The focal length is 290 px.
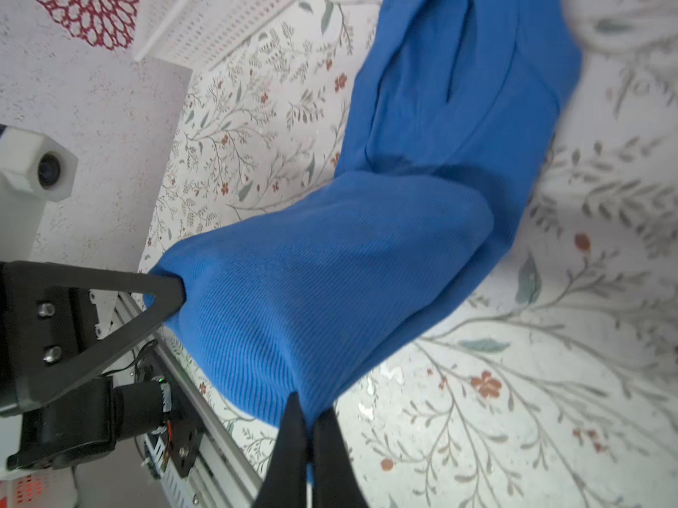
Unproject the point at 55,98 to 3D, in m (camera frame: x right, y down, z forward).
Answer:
(-0.481, -0.247, 0.427)

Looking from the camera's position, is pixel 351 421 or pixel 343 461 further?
pixel 351 421

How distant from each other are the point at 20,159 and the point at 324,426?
19.6 cm

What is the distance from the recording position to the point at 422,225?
159mm

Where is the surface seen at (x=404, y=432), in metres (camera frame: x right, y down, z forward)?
(0.045, 0.120, 0.212)

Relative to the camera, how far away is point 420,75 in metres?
0.232

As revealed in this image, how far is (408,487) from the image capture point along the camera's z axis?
206mm

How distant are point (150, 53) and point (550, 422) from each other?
58.2cm

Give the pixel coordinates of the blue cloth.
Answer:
[329,282]

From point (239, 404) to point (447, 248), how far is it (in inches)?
4.82

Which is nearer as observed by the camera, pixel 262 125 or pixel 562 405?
pixel 562 405

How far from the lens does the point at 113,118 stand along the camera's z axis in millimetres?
494

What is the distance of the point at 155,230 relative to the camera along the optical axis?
513 mm

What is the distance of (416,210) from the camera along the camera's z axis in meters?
0.165

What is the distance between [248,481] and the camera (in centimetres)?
29.0

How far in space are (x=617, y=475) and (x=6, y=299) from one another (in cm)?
30.4

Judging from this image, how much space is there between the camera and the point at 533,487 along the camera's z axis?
17.1cm

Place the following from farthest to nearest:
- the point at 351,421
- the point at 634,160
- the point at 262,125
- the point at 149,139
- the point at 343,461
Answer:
the point at 149,139 → the point at 262,125 → the point at 351,421 → the point at 634,160 → the point at 343,461
